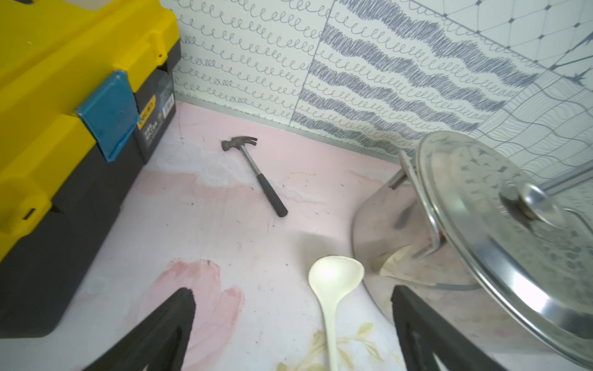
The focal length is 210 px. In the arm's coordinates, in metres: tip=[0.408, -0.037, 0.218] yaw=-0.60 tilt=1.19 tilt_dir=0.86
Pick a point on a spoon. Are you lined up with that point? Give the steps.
Spoon: pixel (336, 273)
Where the gripper would land if it went straight down: (247, 341)
Offset right in the image ≈ 0.114 m
Offset up in the image ≈ 0.074 m
Image right, in the arm's axes = (cos(yaw), sin(yaw)) = (cos(-0.60), sin(-0.60)) = (0.825, -0.565)
Image up, in the arm's axes = (-sin(yaw), cos(yaw)) = (0.565, 0.825)
Move = offset right × image right + offset up × image up = 0.114 × (0.825, -0.565) + 0.074 × (0.565, 0.825) = (0.136, -0.003) m
New position = tip + move = (0.408, -0.037) + (0.136, -0.003) = (0.544, -0.040) m
Length of the move = √(0.136² + (-0.003)²) = 0.136 m
Lined up (within 0.02 m)? 0.136 ≥ 0.02, so no
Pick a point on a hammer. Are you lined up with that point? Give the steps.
Hammer: pixel (237, 142)
Where the gripper would land if it went straight down: (247, 341)
Offset right in the image ≈ -0.059 m
Offset up in the image ≈ 0.274 m
Image right, in the arm's axes = (cos(yaw), sin(yaw)) = (cos(-0.60), sin(-0.60)) = (0.825, -0.565)
Image up, in the arm's axes = (-sin(yaw), cos(yaw)) = (0.565, 0.825)
Move = offset right × image right + offset up × image up = -0.059 × (0.825, -0.565) + 0.274 × (0.565, 0.825) = (0.106, 0.259) m
New position = tip + move = (0.408, -0.037) + (0.106, 0.259) = (0.514, 0.222) m
Length of the move = √(0.106² + 0.259²) = 0.280 m
Lined up (within 0.02 m)? 0.280 ≥ 0.02, so no
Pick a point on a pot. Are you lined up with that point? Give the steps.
Pot: pixel (460, 232)
Where the gripper would land if it went straight down: (247, 341)
Offset right in the image ≈ 0.173 m
Offset up in the image ≈ 0.069 m
Image right, in the arm's axes = (cos(yaw), sin(yaw)) = (cos(-0.60), sin(-0.60)) = (0.825, -0.565)
Image up, in the arm's axes = (-sin(yaw), cos(yaw)) = (0.565, 0.825)
Move = offset right × image right + offset up × image up = 0.173 × (0.825, -0.565) + 0.069 × (0.565, 0.825) = (0.182, -0.041) m
New position = tip + move = (0.408, -0.037) + (0.182, -0.041) = (0.590, -0.078) m
Length of the move = √(0.182² + (-0.041)²) = 0.187 m
Lined up (within 0.02 m)? 0.187 ≥ 0.02, so no
